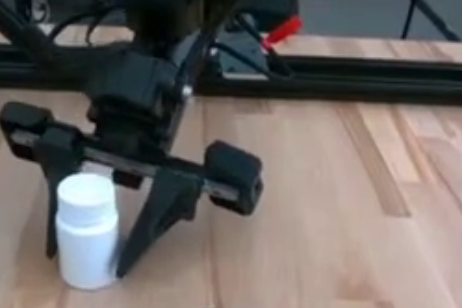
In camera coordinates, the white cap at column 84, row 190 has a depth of 37.9 cm.
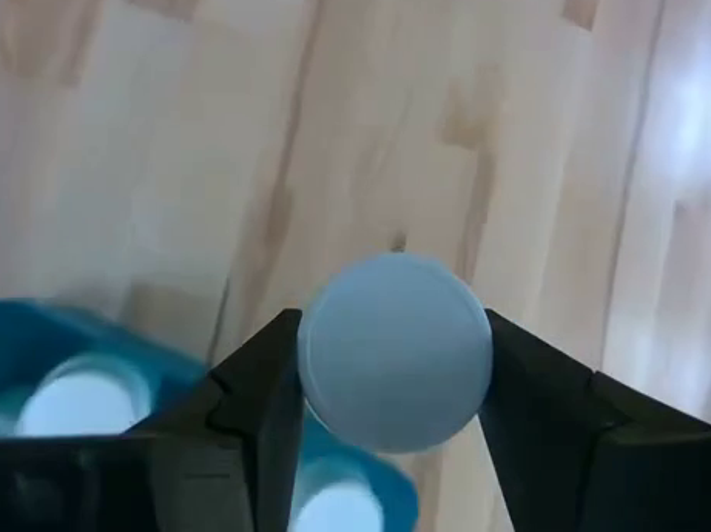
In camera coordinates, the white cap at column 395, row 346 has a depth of 8.8 cm.
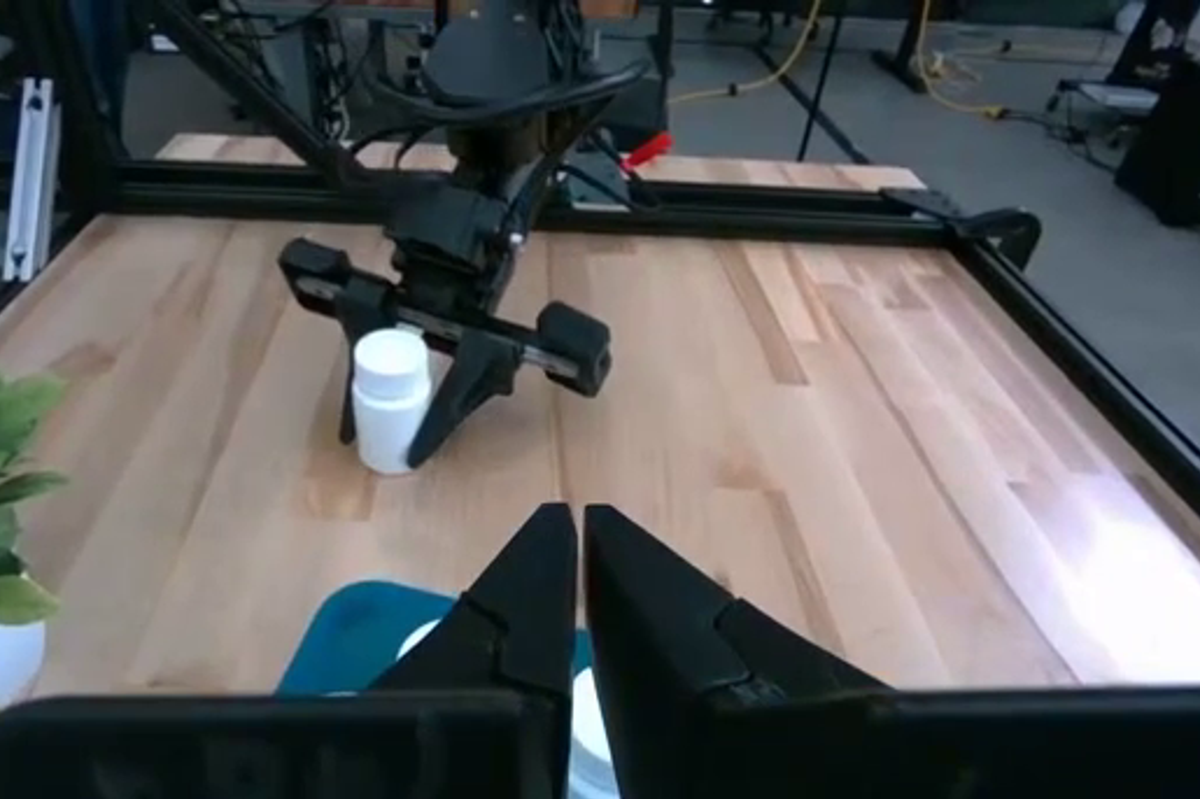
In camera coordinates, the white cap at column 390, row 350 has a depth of 37.8 cm.
